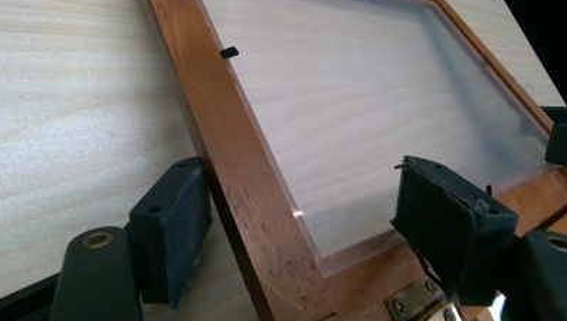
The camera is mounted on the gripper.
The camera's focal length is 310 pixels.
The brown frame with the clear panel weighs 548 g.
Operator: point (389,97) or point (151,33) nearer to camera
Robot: Point (151,33)
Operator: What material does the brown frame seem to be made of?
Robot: Wood
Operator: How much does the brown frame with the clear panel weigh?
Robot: The brown frame with the clear panel weighs 548 g.
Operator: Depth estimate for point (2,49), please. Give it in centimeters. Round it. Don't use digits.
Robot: Ten centimetres
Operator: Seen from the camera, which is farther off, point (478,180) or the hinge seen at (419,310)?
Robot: Point (478,180)
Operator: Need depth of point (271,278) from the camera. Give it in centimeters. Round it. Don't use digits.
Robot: Seven centimetres
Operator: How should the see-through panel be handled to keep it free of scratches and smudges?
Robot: Gently, gripping only its border
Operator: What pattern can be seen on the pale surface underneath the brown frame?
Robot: Light, streaky grain
